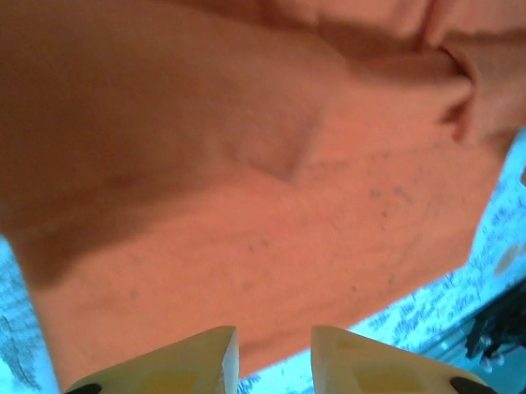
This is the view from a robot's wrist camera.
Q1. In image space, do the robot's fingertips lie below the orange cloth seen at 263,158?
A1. yes

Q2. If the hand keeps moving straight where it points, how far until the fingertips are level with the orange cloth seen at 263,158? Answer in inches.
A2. 1.6

